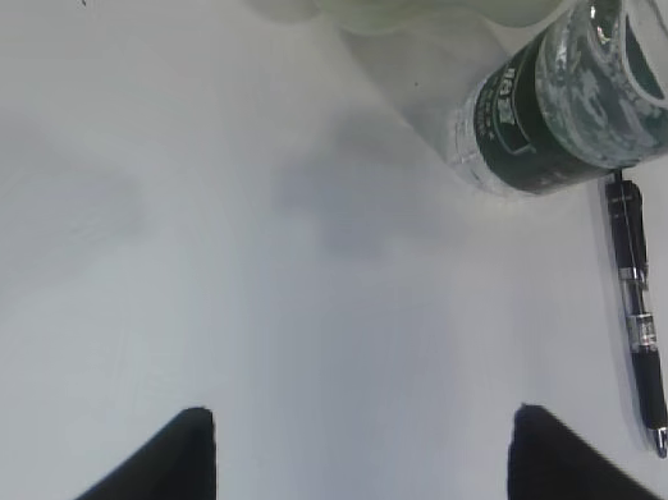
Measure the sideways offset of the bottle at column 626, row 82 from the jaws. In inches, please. right: 3.0 inches
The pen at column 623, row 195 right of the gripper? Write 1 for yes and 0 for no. 1
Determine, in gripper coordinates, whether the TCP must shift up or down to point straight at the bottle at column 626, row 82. up
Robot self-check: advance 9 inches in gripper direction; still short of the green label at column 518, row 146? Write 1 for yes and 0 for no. 0
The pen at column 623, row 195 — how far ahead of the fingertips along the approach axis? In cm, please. 20.3 centimetres
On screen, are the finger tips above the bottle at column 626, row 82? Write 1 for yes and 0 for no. 0
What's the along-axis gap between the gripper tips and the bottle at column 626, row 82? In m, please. 0.092 metres
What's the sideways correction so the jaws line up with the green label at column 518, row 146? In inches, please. right: 2.4 inches
